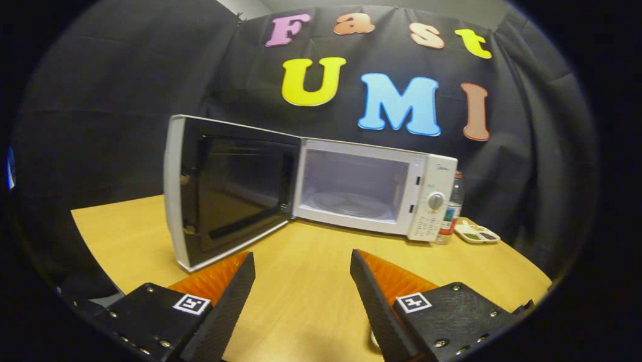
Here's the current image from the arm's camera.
the surface at column 192, row 58 z-depth: 0.694 meters
real distance the surface at column 209, row 296 to the surface at column 433, row 224: 0.467 meters
measured depth of the surface at column 469, row 152: 0.661 meters
measured distance the surface at column 192, row 58 to the surface at column 469, row 152: 1.409 meters
the surface at column 232, row 163 depth (from camera): 0.273 meters
depth diff the surface at column 301, row 29 - the surface at column 433, row 224: 0.391 meters
depth at the surface at column 468, row 178: 0.674 meters
